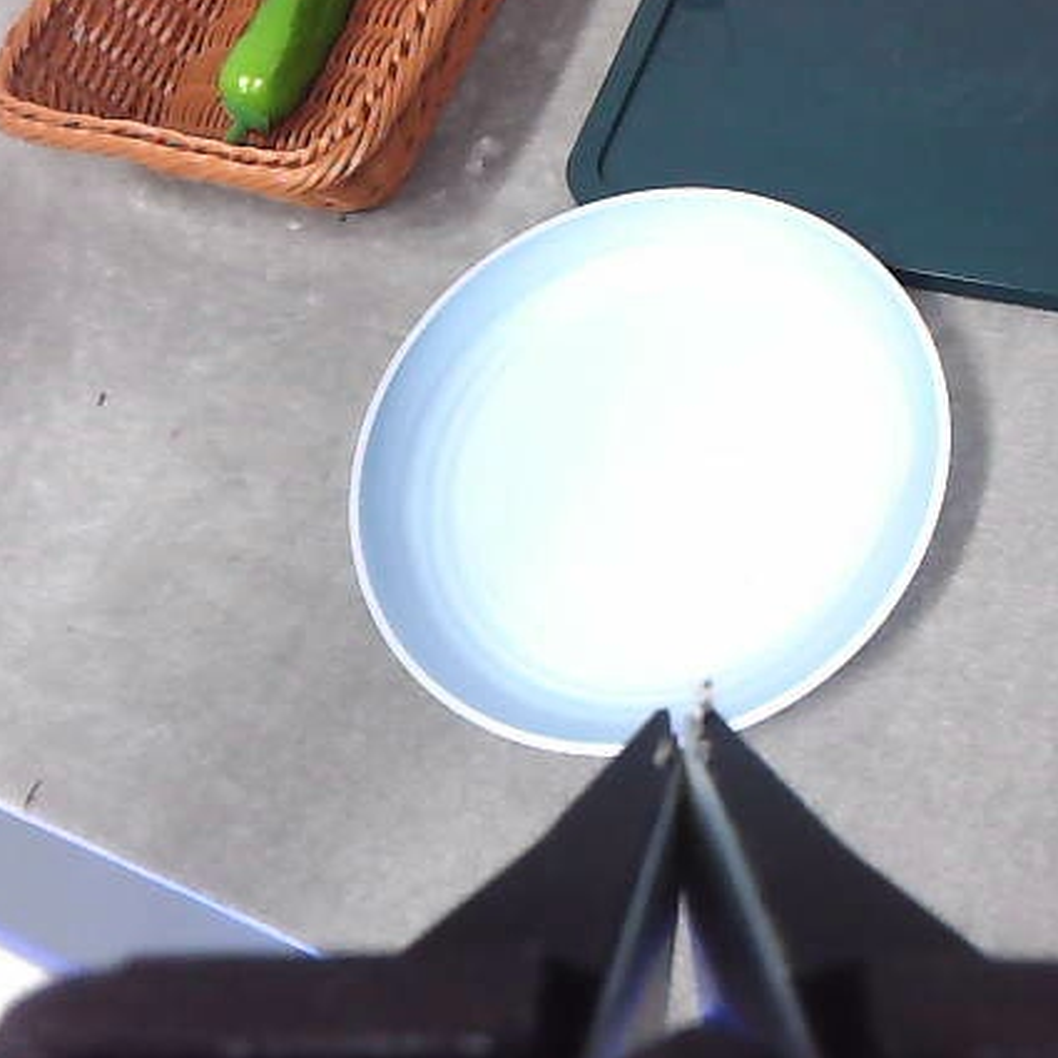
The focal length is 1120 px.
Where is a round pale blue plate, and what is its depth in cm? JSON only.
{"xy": [653, 464], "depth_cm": 38.2}
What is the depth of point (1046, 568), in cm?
33.7
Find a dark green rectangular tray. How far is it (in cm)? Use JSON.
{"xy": [1004, 115], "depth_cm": 39.4}
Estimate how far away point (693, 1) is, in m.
0.451
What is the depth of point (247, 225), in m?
0.471
